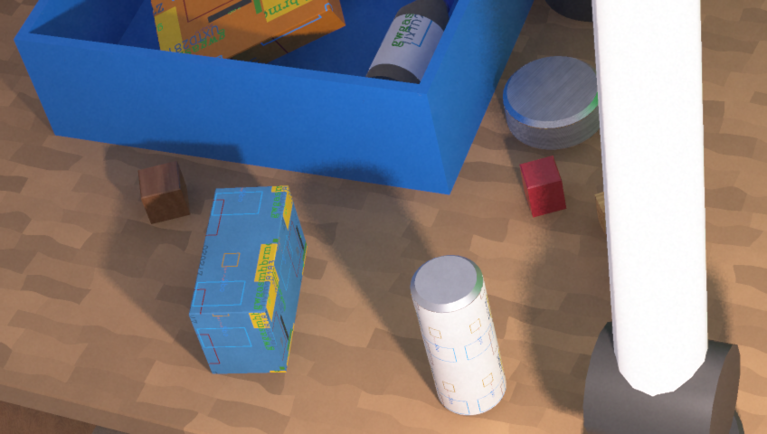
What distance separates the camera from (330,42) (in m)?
1.81

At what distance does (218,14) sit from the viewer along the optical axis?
1.73m

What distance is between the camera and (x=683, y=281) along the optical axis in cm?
127.6

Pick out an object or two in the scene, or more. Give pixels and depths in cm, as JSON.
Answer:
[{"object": "block", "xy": [543, 186], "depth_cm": 160.1}]

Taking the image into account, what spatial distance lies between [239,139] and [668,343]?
20.69 inches

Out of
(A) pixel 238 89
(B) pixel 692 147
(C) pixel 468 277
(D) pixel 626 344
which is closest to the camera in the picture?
(B) pixel 692 147

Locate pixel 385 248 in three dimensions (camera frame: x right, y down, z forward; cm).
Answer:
(0.2, 2.6, 163.3)

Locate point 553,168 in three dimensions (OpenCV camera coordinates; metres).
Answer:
(0.137, -0.039, 1.608)

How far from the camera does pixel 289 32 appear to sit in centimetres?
169.1

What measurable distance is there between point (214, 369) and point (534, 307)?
0.842 ft

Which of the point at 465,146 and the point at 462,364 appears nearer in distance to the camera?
the point at 462,364

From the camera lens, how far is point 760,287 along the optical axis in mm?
1538

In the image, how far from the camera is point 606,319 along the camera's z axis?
1.54 m

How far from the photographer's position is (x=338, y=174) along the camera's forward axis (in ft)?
5.55

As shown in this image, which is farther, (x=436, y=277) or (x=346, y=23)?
(x=346, y=23)

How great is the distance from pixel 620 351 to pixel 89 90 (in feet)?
1.97

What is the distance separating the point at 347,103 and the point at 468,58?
0.372 feet

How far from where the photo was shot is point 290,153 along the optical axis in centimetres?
169.2
